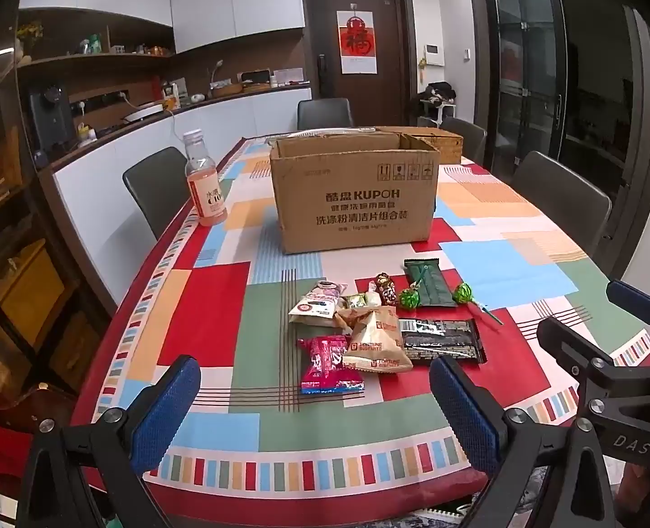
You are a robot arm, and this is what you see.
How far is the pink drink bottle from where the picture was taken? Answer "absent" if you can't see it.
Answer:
18.4 inches
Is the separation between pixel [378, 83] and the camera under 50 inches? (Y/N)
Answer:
N
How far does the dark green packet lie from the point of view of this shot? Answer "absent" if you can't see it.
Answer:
13.3 inches
